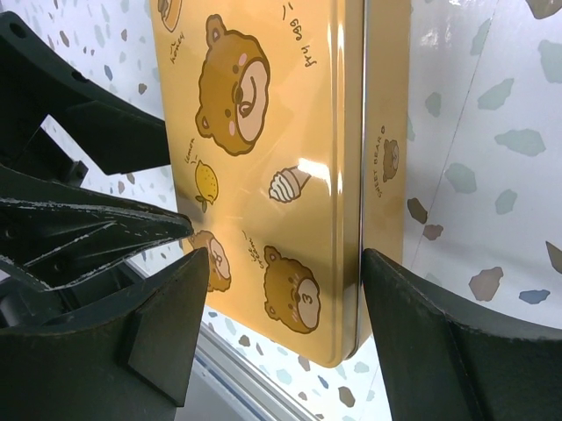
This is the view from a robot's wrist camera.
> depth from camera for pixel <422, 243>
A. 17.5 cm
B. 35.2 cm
A. 17.5 cm
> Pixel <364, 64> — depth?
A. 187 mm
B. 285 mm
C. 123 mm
C. 123 mm
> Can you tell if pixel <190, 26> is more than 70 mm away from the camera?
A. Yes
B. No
A. Yes
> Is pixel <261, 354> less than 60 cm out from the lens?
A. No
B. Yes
B. Yes
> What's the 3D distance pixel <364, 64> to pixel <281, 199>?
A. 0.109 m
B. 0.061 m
B. 0.061 m
